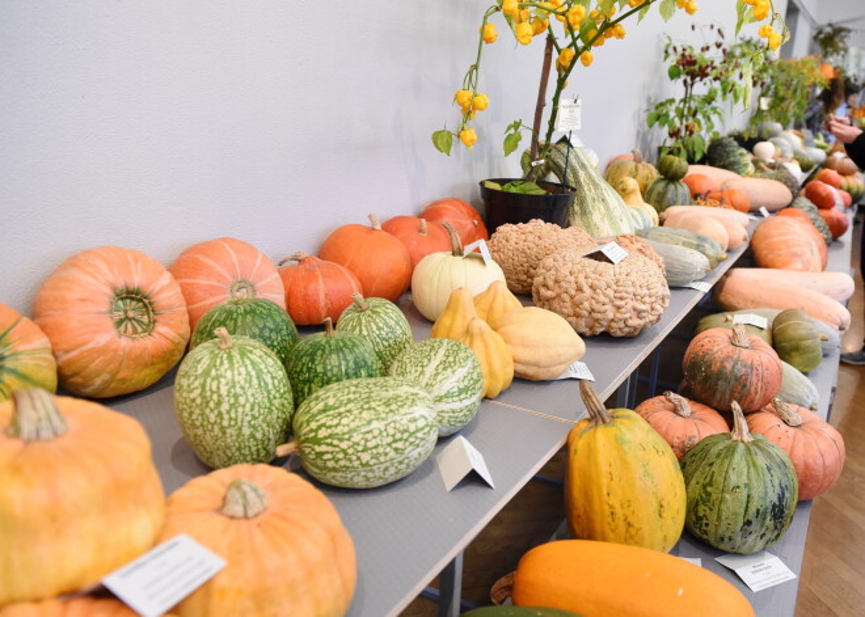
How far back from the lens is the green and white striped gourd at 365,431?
1.29 m

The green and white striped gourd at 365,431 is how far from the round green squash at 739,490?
0.77 m

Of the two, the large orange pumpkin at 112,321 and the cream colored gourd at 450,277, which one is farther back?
The cream colored gourd

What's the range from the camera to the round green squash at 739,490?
1.62 m

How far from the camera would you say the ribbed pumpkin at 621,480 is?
1.48 m

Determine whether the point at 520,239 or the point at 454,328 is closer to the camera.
The point at 454,328

